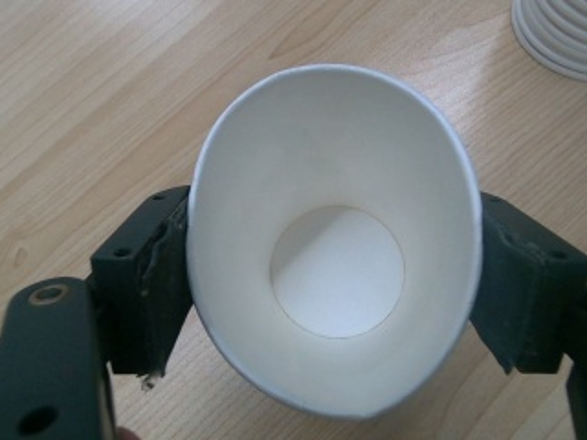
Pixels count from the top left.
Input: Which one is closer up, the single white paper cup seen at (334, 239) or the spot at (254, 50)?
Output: The single white paper cup seen at (334, 239)
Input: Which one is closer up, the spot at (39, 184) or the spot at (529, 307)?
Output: The spot at (529, 307)
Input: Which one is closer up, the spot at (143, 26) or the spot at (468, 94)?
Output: The spot at (468, 94)
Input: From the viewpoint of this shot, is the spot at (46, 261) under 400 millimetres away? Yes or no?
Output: Yes
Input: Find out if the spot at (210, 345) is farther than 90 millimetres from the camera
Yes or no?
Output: Yes
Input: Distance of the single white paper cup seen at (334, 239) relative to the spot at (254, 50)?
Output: 111 millimetres
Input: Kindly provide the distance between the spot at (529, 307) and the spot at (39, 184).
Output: 216 millimetres
